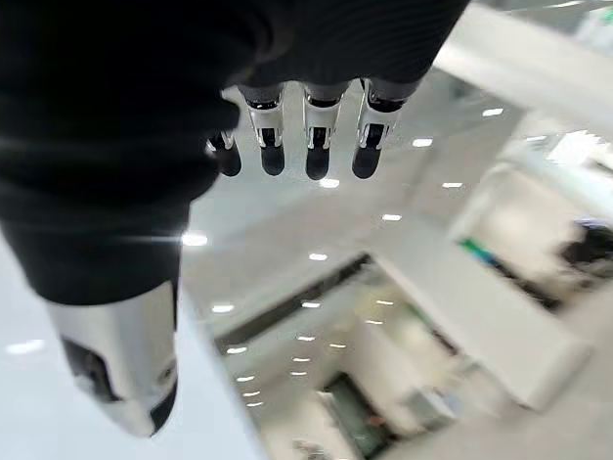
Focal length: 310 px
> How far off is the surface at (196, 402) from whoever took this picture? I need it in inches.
About 23.1 inches.
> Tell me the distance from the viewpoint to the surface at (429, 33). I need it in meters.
About 0.086 meters.
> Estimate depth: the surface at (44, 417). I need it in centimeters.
About 51.5 centimeters.
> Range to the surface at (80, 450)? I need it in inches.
About 19.6 inches.
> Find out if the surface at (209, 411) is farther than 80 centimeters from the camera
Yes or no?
No.
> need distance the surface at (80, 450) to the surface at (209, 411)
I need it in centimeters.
About 22.1 centimeters.
